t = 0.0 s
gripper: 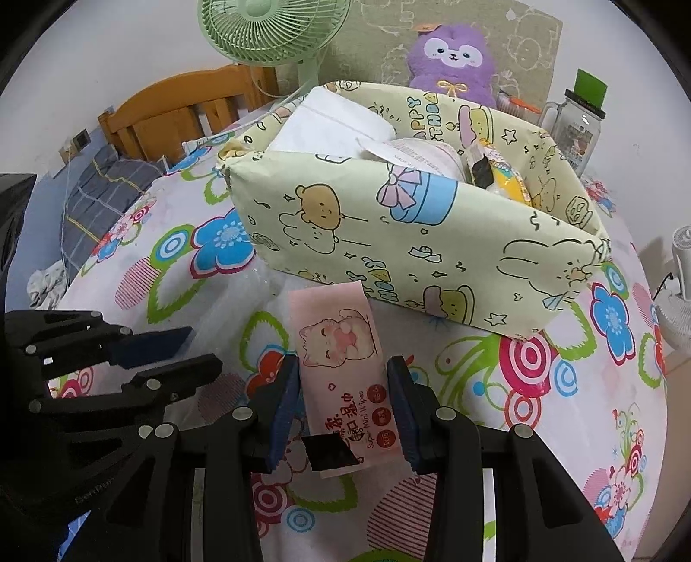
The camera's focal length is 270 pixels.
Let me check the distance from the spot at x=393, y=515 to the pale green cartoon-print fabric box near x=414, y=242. 140 millimeters.
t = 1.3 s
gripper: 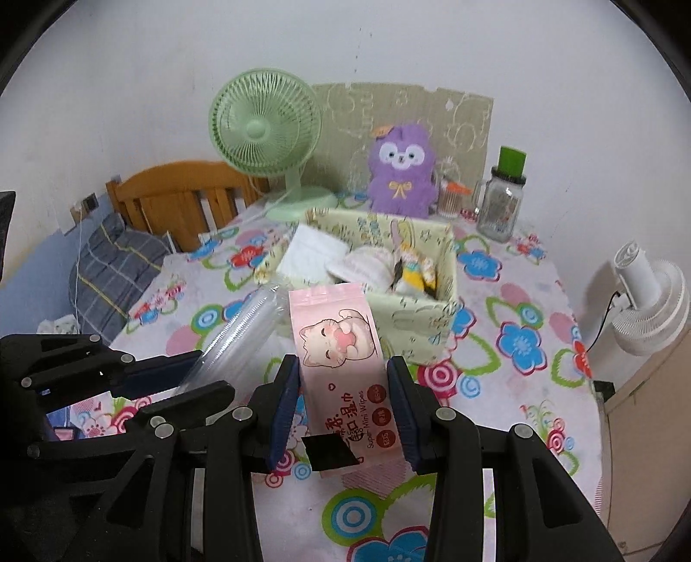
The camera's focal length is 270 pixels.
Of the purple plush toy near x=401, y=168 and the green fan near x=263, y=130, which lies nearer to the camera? The green fan.
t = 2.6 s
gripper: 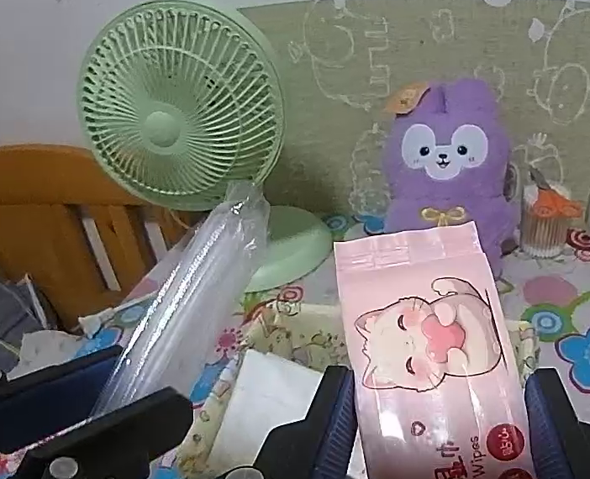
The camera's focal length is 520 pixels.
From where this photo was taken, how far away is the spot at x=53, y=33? 753 millimeters.
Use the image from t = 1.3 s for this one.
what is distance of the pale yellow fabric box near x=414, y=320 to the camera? 233 millimeters.
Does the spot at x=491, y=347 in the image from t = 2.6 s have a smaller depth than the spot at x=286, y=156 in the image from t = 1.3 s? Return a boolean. True
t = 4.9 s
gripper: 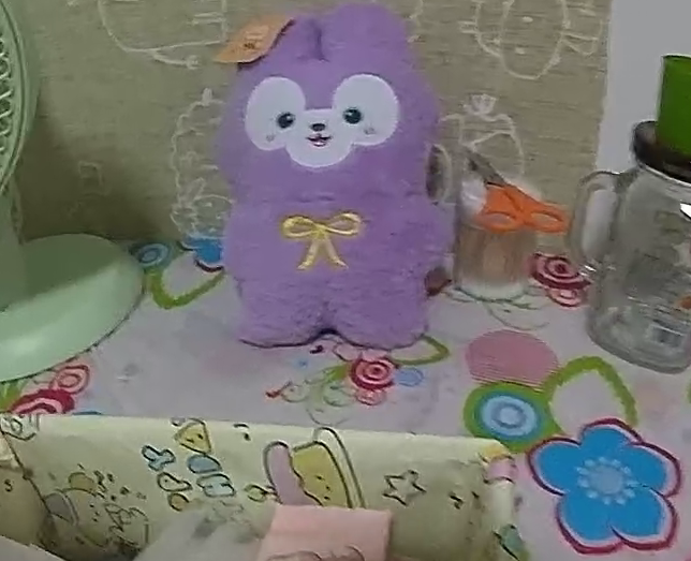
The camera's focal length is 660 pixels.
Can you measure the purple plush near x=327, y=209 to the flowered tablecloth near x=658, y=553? 256 millimeters.
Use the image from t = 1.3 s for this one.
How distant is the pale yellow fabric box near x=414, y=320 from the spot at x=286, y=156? 371 millimeters.
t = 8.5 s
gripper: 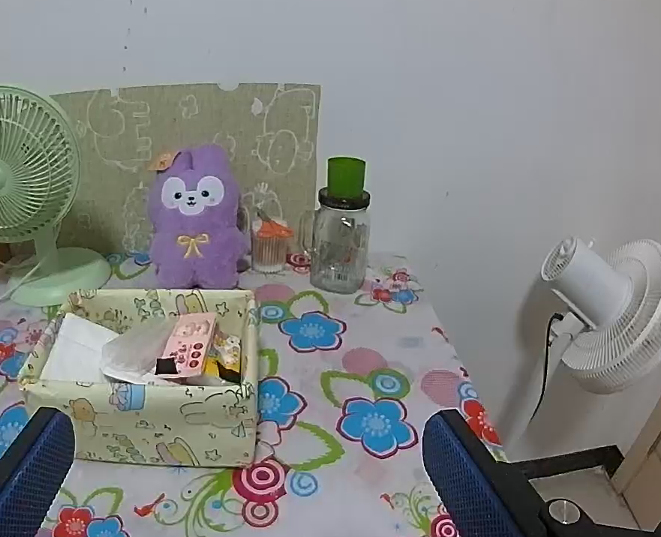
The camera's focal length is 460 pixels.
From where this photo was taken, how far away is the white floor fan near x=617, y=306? 684 millimeters.
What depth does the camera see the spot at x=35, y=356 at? 336 millimeters.
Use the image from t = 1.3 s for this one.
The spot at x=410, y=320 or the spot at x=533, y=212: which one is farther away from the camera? The spot at x=533, y=212.
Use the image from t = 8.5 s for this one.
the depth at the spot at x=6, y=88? 417 millimeters.
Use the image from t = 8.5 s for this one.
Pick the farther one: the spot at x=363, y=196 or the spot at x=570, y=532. The spot at x=363, y=196.
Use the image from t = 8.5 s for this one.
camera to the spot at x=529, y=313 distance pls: 920 millimeters.
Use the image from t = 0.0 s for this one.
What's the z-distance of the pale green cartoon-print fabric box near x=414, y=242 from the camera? 112 millimeters.
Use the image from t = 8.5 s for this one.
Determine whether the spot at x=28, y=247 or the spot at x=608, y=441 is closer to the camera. The spot at x=28, y=247.
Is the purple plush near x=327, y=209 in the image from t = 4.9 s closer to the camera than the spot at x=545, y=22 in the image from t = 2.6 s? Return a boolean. True
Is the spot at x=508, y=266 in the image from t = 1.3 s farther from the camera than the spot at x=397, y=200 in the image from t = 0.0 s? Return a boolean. True
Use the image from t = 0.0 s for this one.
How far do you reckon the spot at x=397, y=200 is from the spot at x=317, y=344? 72 millimeters.
